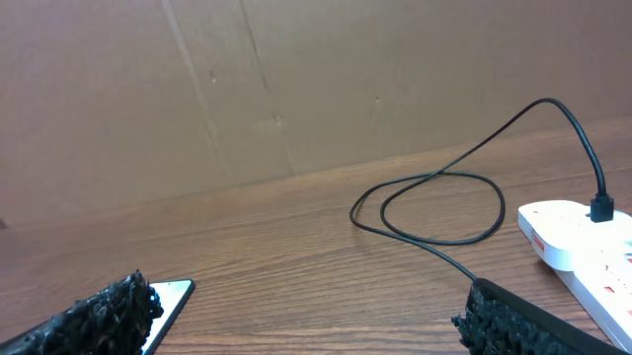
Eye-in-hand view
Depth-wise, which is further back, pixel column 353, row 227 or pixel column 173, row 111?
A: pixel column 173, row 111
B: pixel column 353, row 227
A
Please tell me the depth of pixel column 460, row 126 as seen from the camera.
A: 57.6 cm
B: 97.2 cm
A
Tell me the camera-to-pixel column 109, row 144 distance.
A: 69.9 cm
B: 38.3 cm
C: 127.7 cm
A
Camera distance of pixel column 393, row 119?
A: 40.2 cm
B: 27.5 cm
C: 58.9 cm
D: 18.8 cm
C
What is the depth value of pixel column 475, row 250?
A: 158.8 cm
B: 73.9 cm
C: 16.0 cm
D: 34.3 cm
D
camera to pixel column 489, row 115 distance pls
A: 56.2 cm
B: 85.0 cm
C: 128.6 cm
A
